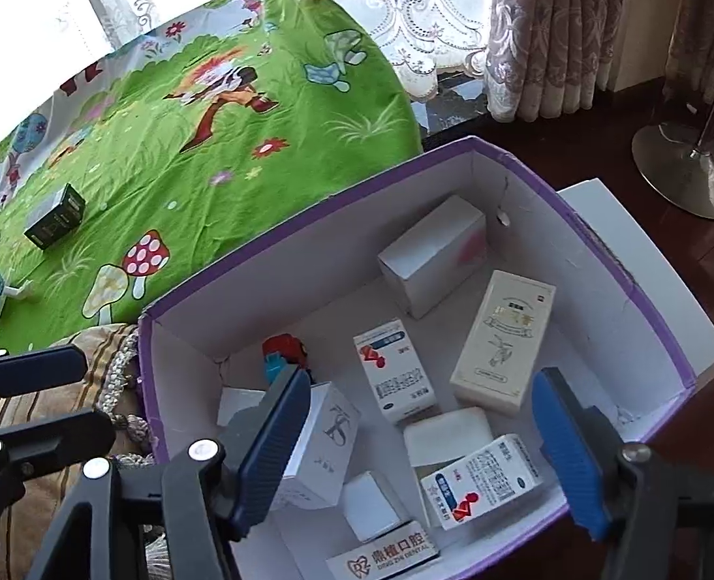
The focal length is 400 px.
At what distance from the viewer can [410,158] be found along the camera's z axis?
30.9 centimetres

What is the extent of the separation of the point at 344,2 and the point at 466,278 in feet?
2.55

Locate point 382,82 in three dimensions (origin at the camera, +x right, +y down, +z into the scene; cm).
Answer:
(1.9, -19.2, 33.8)

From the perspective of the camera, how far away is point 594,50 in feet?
2.65

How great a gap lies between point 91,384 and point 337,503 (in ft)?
0.62

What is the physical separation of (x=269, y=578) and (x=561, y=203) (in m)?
0.33

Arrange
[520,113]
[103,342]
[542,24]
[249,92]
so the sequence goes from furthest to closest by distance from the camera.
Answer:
[520,113] > [542,24] > [249,92] > [103,342]

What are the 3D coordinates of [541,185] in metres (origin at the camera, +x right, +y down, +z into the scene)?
(0.124, -0.071, 0.247)

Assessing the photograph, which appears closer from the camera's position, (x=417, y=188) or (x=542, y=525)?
(x=542, y=525)

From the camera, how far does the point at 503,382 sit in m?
0.25

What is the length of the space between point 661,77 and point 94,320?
1.72 m

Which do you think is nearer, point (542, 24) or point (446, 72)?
point (542, 24)

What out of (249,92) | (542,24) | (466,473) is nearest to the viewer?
(466,473)

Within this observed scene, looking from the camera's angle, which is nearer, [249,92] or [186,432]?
[186,432]

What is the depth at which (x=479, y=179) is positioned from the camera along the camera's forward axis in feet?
1.02

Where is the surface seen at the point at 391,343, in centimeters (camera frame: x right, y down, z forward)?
(2.5, 4.0, 30.1)

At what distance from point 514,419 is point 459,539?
103 mm

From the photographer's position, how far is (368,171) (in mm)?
302

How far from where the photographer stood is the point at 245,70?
468 mm

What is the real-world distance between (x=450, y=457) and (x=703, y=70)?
1547 mm

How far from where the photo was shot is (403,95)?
1.076ft

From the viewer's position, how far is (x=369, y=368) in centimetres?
29.6

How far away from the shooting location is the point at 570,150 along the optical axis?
1.03m
